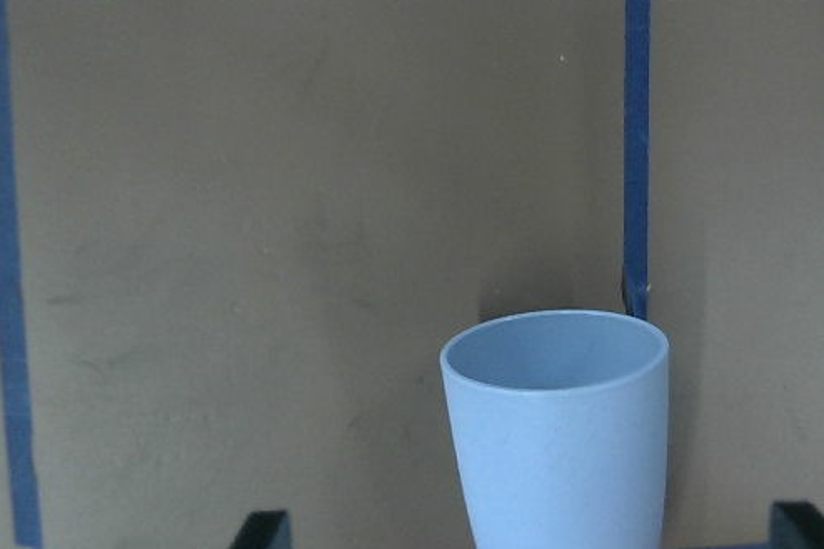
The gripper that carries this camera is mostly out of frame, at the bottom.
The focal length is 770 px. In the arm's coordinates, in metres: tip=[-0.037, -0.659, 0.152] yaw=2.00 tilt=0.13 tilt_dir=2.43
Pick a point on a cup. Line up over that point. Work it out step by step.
Cup: pixel (602, 413)
Spot straight below the gripper: (474, 412)
Error right in the image ~ 0.038 m
Error up in the image ~ 0.001 m
Image right, in the arm's axes = (cos(yaw), sin(yaw)) = (cos(2.00), sin(2.00)) = (-0.416, 0.909)
Image up, in the arm's axes = (-sin(yaw), cos(yaw)) = (-0.909, -0.416)
Move = error right * image right + error up * image up = 0.038 * (-0.416, 0.909) + 0.001 * (-0.909, -0.416) = (-0.017, 0.034) m
New position = tip + move = (-0.037, -0.659) + (-0.017, 0.034) = (-0.054, -0.625) m
Distance to move = sqrt((-0.017)**2 + 0.034**2) = 0.038 m
Lined up to begin with (within 0.02 m)? 0.038 >= 0.02, so no
